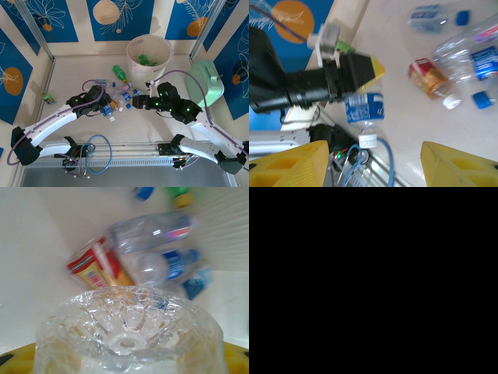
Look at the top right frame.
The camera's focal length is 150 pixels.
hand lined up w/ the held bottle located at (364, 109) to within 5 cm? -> Nope
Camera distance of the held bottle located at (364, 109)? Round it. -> 24 cm
